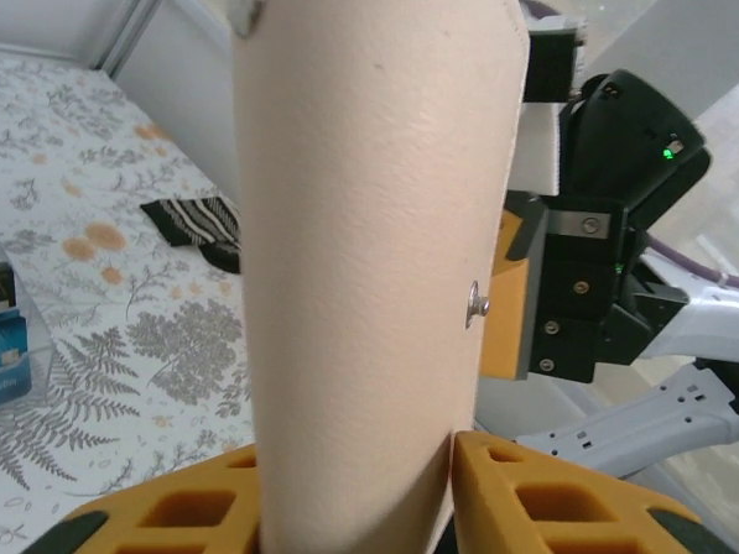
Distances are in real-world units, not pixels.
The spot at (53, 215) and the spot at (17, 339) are 198 mm apart.
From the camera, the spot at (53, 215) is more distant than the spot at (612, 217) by 298 mm.
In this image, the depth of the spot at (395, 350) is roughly 61 mm.
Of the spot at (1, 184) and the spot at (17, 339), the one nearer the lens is the spot at (17, 339).
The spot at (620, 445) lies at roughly 429 mm from the camera.
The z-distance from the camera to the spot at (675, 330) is 311 mm.
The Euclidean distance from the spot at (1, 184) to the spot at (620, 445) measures 619 mm.
